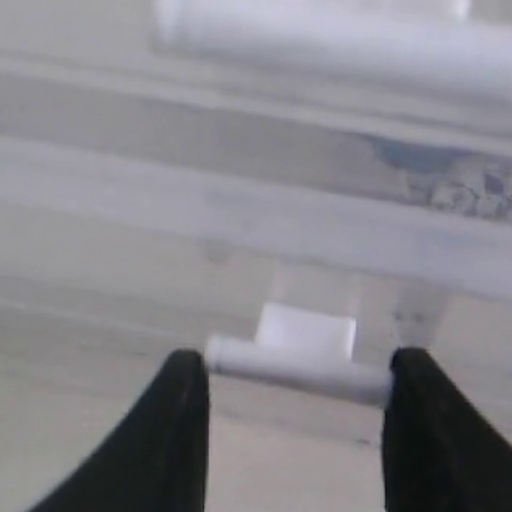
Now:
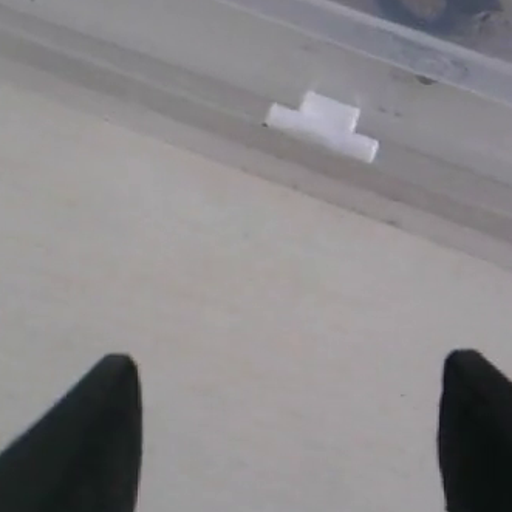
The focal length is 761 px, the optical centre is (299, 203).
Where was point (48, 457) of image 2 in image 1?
on the gripper
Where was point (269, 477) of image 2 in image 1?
out of view
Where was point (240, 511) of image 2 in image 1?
out of view
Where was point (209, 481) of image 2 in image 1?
out of view
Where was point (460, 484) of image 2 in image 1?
on the gripper
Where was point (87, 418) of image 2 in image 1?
on the gripper
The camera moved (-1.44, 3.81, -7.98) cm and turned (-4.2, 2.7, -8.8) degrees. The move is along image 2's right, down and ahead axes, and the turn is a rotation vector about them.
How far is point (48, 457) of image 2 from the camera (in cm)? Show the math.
Match in image 1: it moves with the camera, so can't triangulate
Depth by eye: about 8.6 cm
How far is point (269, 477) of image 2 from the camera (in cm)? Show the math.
Match in image 1: out of view, so can't triangulate
Depth by eye: about 19.3 cm
